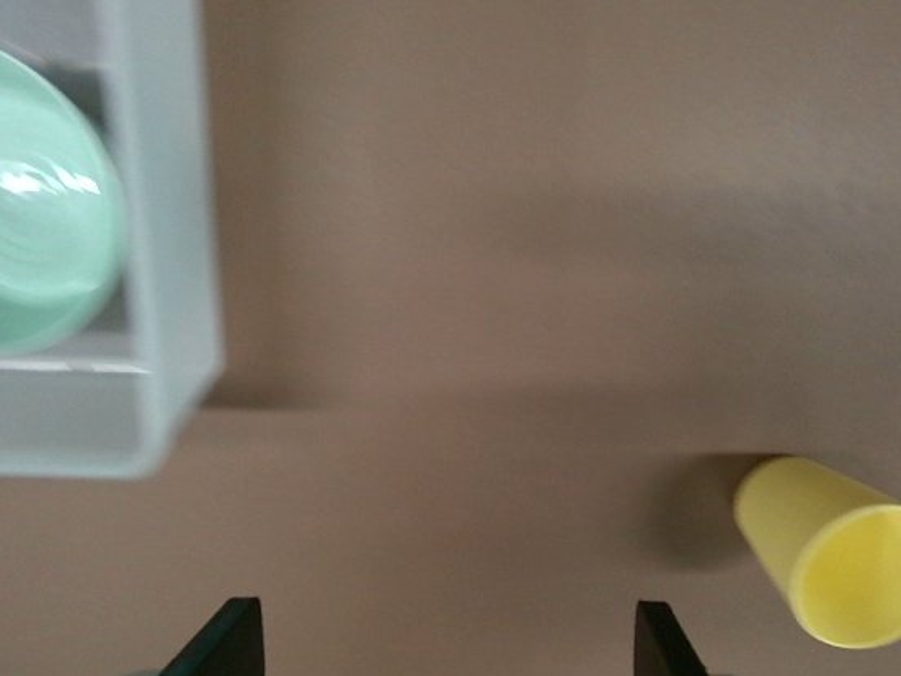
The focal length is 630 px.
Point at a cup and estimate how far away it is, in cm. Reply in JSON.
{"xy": [862, 564], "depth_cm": 32.8}
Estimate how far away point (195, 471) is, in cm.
33.3
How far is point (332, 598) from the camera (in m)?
0.363
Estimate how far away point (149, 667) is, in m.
0.368
